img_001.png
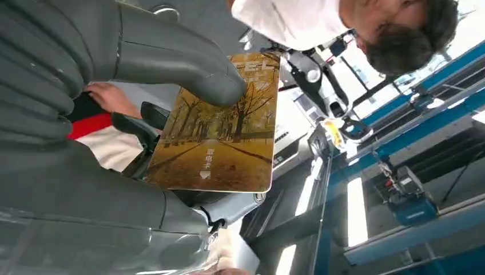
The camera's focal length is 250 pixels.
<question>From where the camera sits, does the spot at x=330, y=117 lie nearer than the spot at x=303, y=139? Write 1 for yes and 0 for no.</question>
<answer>1</answer>
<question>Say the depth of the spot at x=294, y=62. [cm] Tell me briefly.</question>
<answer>It's roughly 168 cm from the lens.</answer>
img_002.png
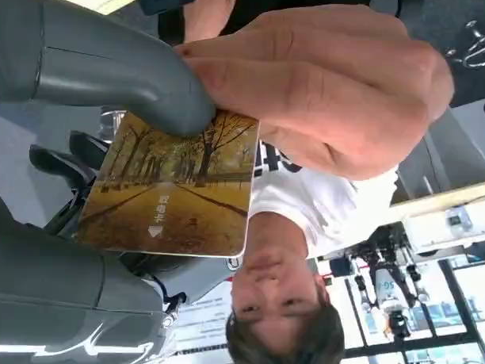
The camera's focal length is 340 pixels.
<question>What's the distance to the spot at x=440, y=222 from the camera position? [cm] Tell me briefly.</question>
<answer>Maybe 252 cm.</answer>
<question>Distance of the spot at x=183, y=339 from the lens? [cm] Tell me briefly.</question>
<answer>Approximately 692 cm.</answer>
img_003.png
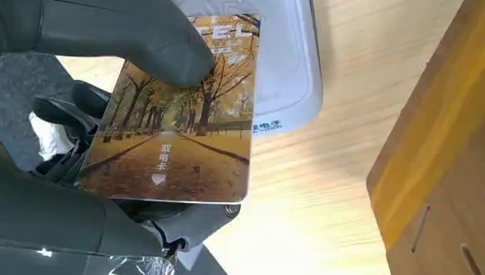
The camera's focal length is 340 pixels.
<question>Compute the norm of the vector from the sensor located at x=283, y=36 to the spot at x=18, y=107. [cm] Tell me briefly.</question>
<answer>Around 122 cm, point to point.</answer>
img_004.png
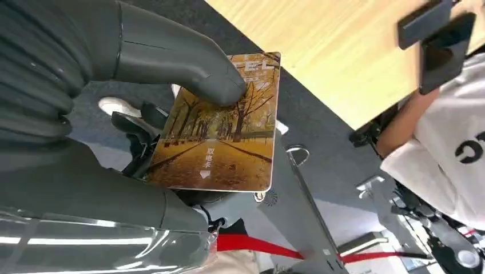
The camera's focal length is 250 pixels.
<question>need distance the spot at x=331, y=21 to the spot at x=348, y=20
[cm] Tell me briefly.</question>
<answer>Somewhere around 3 cm.</answer>
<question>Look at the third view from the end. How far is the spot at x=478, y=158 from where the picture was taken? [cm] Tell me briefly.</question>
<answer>The depth is 227 cm.</answer>
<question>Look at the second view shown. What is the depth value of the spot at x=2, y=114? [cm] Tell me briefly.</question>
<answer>Close to 160 cm.</answer>
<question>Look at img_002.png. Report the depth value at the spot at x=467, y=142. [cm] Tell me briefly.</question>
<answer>The camera is 233 cm from the spot at x=467, y=142.</answer>
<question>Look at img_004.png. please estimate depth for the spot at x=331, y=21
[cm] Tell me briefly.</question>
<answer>Approximately 33 cm.</answer>
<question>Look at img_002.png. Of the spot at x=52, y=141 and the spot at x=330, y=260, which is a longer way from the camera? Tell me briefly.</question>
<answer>My answer is the spot at x=330, y=260.</answer>
